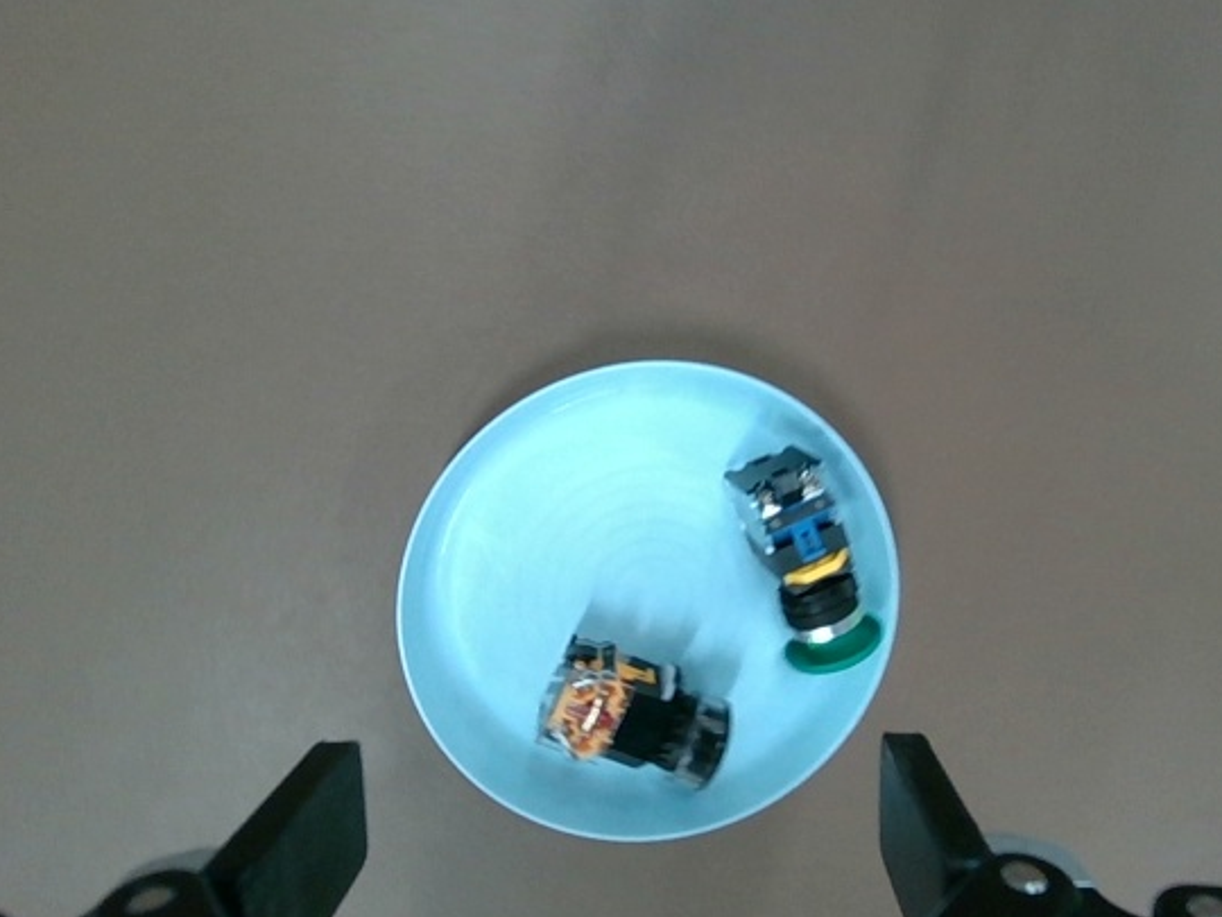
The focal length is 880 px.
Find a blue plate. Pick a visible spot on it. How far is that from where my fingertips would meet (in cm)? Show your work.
Where the fingertips would meet: at (626, 758), depth ≈ 16.4 cm
Blue plate: at (580, 517), depth ≈ 32.9 cm
Forward = object depth - fingertip depth = 32.9 - 16.4 = 16.5 cm
Right of the fingertips ≈ -2.7 cm
Down from the fingertips ≈ -2.8 cm
Straight-line distance = √(forward² + right² + down²) = √(16.5² + (-2.7)² + (-2.8)²) = 17.0 cm
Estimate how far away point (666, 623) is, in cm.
34.1
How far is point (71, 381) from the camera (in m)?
0.30
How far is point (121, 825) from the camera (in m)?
0.32
